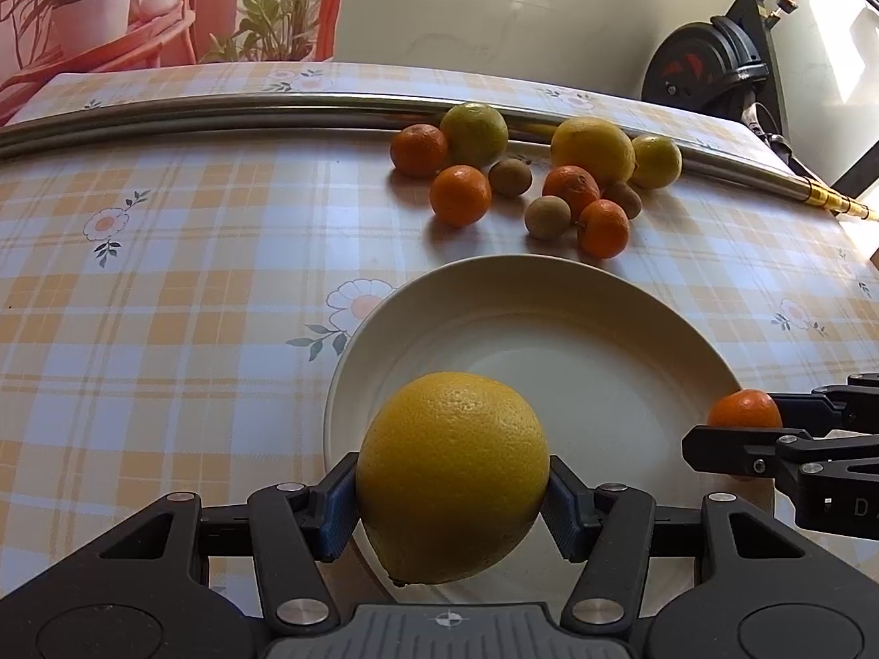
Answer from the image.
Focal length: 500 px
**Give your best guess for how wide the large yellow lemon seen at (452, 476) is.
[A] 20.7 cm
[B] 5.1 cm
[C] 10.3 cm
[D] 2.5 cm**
[B]

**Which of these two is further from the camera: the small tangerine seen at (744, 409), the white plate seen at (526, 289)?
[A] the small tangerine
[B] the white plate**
[B]

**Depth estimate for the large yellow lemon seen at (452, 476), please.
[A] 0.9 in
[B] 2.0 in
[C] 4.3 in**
[C]

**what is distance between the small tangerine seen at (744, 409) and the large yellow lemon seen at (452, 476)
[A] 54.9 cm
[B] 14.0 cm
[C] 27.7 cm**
[B]

